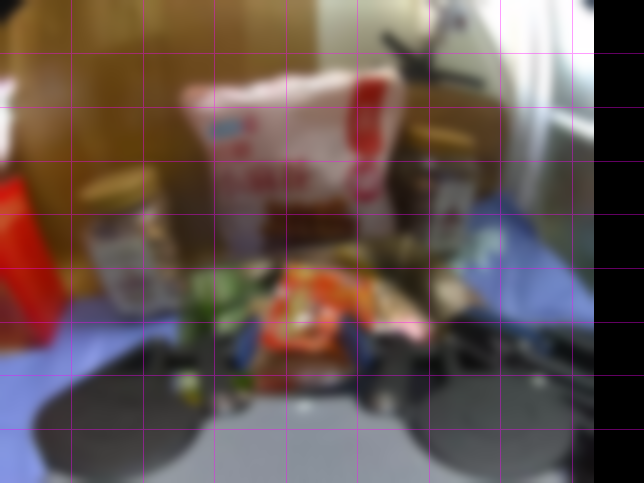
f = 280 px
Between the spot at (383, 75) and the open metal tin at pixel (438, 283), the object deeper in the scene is the spot at (383, 75).
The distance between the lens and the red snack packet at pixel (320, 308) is 162 mm.
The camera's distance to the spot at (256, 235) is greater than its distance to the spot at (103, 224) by 82 mm.
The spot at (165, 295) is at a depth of 266 mm.
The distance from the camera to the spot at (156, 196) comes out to 246 mm.
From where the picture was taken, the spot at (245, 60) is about 243 mm away.
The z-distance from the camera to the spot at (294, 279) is 183 mm.
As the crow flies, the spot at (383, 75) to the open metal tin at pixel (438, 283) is 226 mm.
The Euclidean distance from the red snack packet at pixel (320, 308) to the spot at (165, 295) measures 188 mm.
